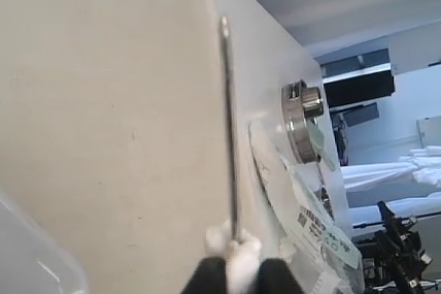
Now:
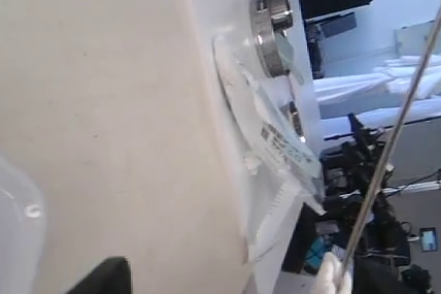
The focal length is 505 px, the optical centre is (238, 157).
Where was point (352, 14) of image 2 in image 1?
[375, 105]
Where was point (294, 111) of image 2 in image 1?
[325, 198]
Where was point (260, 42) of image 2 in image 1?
[291, 129]
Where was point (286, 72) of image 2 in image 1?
[318, 158]
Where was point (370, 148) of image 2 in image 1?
[402, 238]
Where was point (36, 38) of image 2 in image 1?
[90, 120]
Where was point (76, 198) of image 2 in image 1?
[119, 283]
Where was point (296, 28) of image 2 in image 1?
[325, 116]
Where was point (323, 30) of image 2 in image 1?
[345, 119]
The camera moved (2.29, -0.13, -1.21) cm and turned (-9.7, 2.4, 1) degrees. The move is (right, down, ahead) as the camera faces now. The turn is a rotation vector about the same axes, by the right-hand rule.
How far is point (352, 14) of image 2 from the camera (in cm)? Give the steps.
Same point in image 1: (375, 105)
Lens distortion: small
Corrected for the turn = (375, 105) rotated by (9.7, -2.4, -1) degrees = (355, 15)
Parallax in x = 355 - 352 = 3 px, too small to triangulate
Estimated depth ≈ 557.2 cm
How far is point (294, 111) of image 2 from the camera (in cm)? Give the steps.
Same point in image 1: (325, 198)
Lens distortion: small
Corrected for the turn = (325, 198) rotated by (9.7, -2.4, -1) degrees = (303, 111)
Parallax in x = 303 - 294 = 9 px, too small to triangulate
Estimated depth ≈ 129.0 cm
